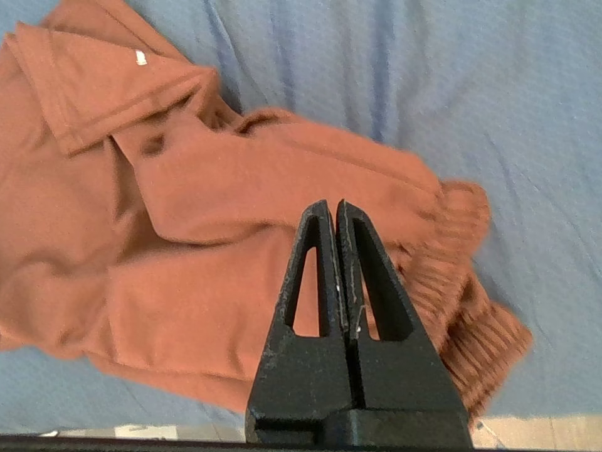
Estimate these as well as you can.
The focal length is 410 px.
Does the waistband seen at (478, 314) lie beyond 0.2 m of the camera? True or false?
true
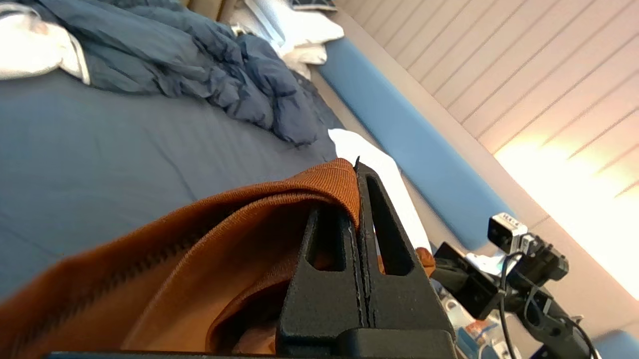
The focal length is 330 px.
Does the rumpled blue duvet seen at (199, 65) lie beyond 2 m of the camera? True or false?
false
